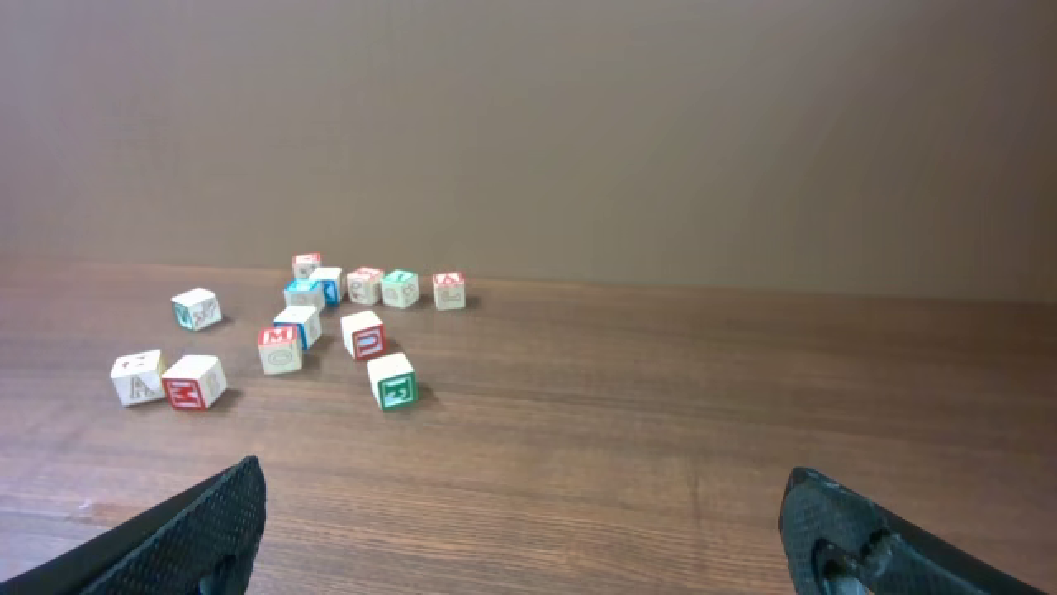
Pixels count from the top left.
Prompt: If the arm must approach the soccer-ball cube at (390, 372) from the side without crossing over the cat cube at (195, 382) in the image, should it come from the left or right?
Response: right

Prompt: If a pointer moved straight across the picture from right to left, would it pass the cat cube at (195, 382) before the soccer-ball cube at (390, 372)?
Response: no

